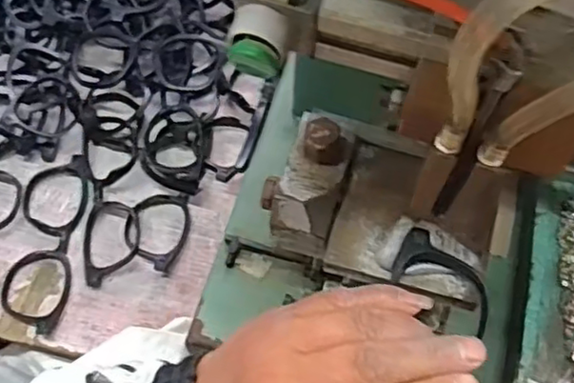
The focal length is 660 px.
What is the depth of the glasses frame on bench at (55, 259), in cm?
50.1
